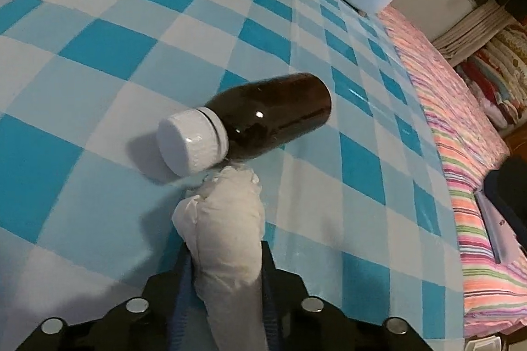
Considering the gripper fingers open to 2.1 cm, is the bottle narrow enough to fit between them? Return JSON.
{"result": false}
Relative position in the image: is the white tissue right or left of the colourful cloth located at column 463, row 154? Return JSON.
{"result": "left"}
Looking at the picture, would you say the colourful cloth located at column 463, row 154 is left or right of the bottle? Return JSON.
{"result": "right"}
